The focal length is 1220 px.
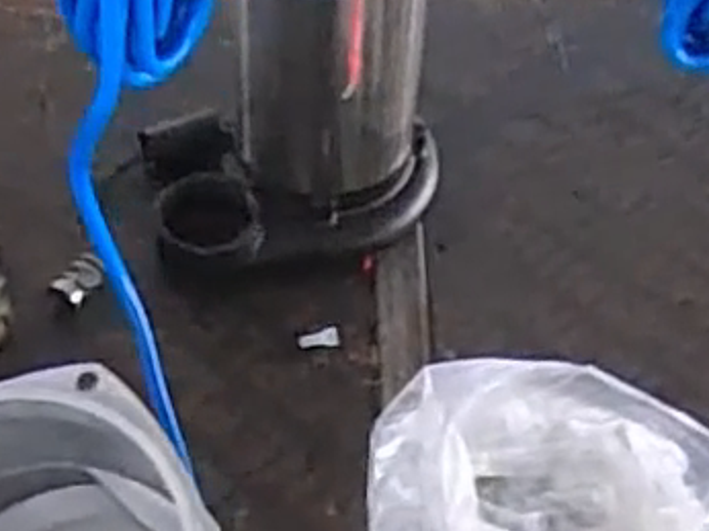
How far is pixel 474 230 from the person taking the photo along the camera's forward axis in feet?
2.830

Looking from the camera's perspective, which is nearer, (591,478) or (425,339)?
(591,478)

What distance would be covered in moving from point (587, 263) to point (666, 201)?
97mm

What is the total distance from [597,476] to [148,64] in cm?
32.0

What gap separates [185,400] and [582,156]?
1.194 feet

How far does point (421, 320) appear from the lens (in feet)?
2.655

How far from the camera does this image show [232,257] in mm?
818

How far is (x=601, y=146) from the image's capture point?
0.931m

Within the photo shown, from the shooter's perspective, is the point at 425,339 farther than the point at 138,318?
Yes

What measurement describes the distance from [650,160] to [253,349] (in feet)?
1.163

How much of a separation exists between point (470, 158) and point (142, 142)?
240mm

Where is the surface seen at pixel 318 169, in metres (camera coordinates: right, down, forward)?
(-0.023, -0.063, 0.810)

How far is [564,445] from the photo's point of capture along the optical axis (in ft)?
2.127

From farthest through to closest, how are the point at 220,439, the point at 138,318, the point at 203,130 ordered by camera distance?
the point at 203,130
the point at 220,439
the point at 138,318

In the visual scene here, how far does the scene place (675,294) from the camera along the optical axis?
85.4cm

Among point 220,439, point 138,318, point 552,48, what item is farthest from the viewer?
point 552,48

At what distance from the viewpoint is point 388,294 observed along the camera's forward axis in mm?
823

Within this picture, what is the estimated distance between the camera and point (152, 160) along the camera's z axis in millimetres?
898

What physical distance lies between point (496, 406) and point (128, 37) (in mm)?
254

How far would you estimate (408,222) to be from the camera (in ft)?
2.811

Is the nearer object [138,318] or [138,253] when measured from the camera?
[138,318]

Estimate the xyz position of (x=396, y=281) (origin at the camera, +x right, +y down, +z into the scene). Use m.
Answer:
(0.029, 0.011, 0.831)

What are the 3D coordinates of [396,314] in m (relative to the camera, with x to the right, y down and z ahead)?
(0.028, 0.033, 0.812)
